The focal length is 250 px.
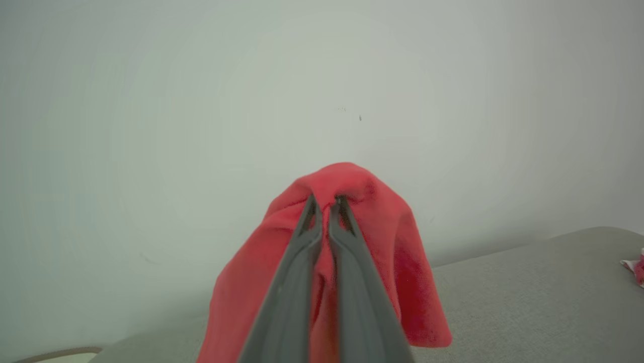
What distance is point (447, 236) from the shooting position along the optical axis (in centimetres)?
55.4

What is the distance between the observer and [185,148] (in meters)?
0.346

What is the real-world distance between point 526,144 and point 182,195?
665 mm

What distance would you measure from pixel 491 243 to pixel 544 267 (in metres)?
0.198

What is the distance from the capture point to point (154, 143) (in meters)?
0.334

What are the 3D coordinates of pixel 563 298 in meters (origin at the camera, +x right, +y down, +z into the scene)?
(0.366, 0.187, 0.345)

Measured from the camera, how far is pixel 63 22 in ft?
0.851

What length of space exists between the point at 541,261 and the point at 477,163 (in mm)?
207

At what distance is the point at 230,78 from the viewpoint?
0.325 m

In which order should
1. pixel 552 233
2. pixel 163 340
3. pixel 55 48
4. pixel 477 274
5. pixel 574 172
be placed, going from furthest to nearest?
pixel 552 233 → pixel 574 172 → pixel 477 274 → pixel 163 340 → pixel 55 48

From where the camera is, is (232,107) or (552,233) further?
(552,233)

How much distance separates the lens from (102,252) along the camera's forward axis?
0.373 meters

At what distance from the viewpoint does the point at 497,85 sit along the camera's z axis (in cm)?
43.0

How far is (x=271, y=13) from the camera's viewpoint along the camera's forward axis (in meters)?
0.308

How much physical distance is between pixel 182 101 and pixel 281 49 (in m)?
0.148

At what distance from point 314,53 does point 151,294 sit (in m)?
0.483

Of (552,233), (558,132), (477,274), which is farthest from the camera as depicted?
(552,233)

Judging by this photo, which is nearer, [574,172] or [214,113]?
[214,113]

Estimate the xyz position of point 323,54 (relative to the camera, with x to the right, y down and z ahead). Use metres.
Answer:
(0.005, -0.167, 0.341)

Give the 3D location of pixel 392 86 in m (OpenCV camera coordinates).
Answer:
(0.114, -0.137, 0.383)

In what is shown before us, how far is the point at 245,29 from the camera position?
30.8 centimetres

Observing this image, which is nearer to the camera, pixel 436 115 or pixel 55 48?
pixel 55 48

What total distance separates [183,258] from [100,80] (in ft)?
0.940
